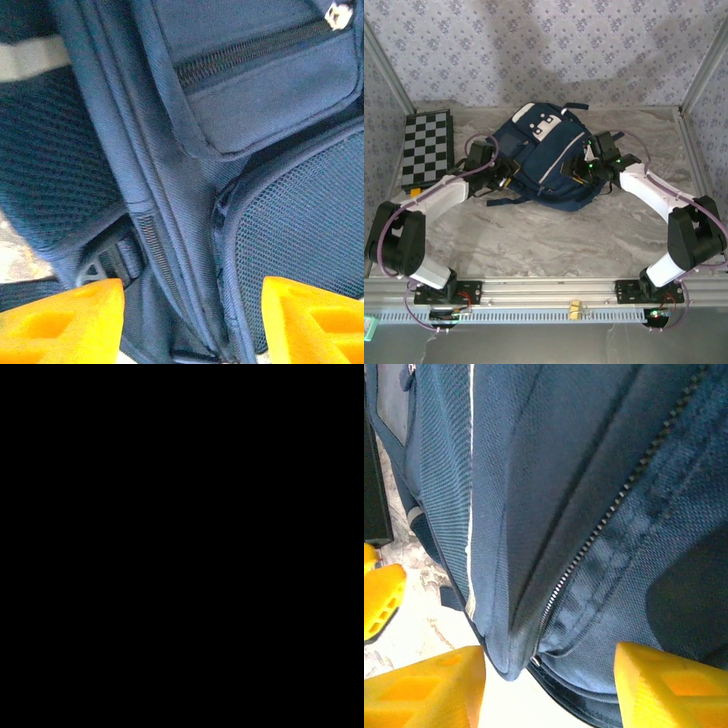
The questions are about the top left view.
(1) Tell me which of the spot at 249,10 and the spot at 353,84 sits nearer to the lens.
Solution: That would be the spot at 249,10.
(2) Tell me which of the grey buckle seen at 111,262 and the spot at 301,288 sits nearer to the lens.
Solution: That would be the spot at 301,288.
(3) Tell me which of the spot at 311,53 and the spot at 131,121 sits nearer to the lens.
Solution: That would be the spot at 131,121.
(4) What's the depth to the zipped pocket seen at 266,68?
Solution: I'd say 0.126 metres.
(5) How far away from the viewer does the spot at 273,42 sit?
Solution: 0.127 metres from the camera.
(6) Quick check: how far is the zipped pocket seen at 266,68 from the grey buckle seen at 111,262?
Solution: They're about 0.111 metres apart.
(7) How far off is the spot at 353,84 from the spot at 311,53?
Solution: Estimated: 0.035 metres.
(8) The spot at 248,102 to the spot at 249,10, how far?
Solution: It's about 0.036 metres.
